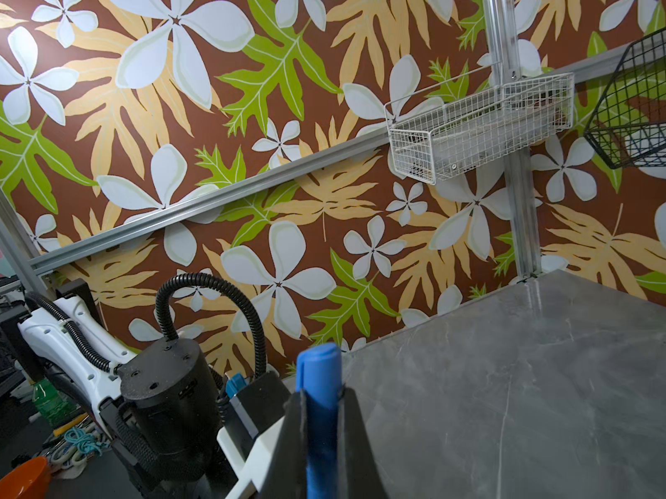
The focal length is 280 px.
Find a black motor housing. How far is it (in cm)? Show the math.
Location: (169, 390)
Edges: (147, 347), (209, 463)
Size in the image = sqrt((209 - 147)^2 + (463 - 347)^2) = 132 px
Actual size: about 9.7 cm
Distance from the camera = focal length * actual size / size in the image = 280 * 9.7 / 132 = 20.6 cm
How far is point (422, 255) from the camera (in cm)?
68.2
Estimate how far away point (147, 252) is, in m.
0.581
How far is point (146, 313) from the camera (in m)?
0.611
